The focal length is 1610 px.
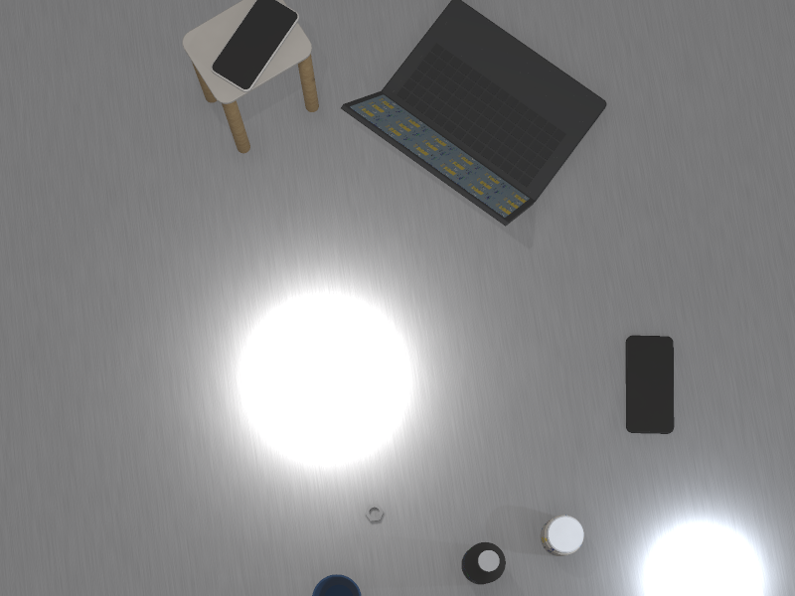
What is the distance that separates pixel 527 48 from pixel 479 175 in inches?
10.10

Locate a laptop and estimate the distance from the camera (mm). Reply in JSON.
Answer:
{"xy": [481, 112], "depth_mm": 2643}

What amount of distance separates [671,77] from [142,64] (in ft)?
2.871

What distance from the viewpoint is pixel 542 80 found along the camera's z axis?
8.704 ft

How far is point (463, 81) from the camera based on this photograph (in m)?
2.653

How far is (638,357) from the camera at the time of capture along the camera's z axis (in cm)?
257.0

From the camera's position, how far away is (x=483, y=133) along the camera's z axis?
2.635m

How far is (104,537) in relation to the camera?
99.35 inches

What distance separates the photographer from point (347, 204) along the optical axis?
2626 millimetres

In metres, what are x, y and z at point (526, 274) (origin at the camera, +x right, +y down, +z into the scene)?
(0.208, -0.038, 2.604)

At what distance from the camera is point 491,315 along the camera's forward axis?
2.591m

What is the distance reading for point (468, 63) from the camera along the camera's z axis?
2.659 metres

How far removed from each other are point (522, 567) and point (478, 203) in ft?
1.882

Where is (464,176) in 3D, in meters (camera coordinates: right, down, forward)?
(0.104, -0.189, 2.508)

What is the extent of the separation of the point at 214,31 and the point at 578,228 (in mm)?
672
